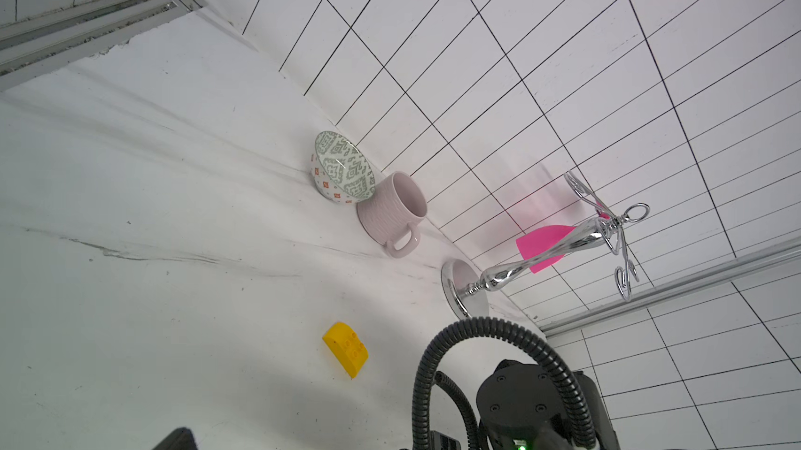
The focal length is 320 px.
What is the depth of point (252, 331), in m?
0.339
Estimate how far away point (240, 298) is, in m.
0.345
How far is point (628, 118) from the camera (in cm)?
57.2
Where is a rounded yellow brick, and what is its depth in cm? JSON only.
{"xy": [345, 349], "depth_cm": 39.2}
